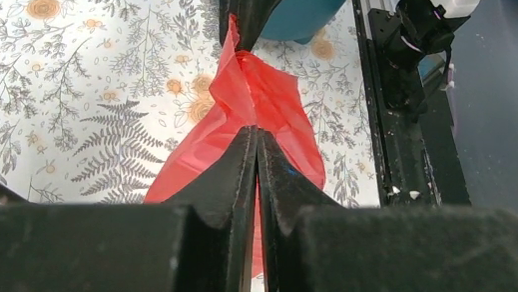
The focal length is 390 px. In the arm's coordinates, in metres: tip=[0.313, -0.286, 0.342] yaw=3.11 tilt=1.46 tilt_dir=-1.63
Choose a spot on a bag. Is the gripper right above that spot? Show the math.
Bag: at (254, 94)
Spot straight below the gripper: (187, 270)
Gap right in the image ≈ 0.001 m
Gap up in the image ≈ 0.028 m
Image right, in the arm's axes = (cos(yaw), sin(yaw)) = (cos(3.11), sin(3.11)) = (-1.000, 0.032)
Image up, in the arm's axes = (-sin(yaw), cos(yaw)) = (-0.032, -1.000)
Move = gap right · image right + gap up · image up = 0.001 · (-1.000, 0.032) + 0.028 · (-0.032, -1.000) = (-0.002, -0.028) m
Goal = tip + move = (0.313, -0.286) + (-0.002, -0.028) = (0.311, -0.314) m
Length of the move = √((-0.002)² + (-0.028)²) = 0.028 m
Lined up (within 0.02 m)? 0.028 ≥ 0.02, so no
